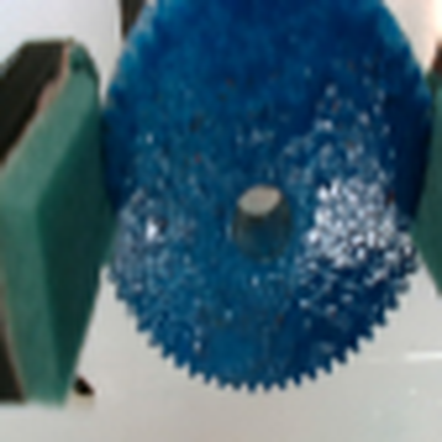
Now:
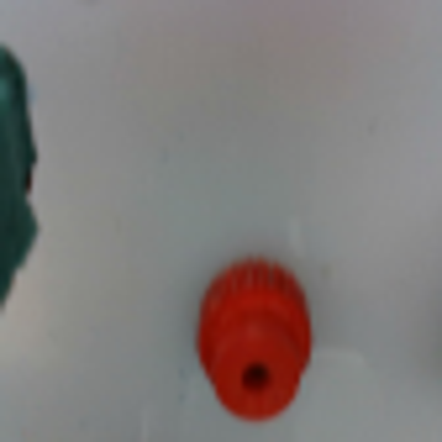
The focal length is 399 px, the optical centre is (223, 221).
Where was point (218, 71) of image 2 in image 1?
out of view
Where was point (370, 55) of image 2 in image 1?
out of view
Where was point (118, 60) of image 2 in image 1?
out of view
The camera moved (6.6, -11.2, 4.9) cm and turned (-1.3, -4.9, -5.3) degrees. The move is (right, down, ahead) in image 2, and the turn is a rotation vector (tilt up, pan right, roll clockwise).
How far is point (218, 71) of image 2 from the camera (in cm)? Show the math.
Same point in image 1: out of view, so can't triangulate
Depth ≈ 22.8 cm
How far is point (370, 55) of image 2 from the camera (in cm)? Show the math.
Same point in image 1: out of view, so can't triangulate
Depth ≈ 22.3 cm
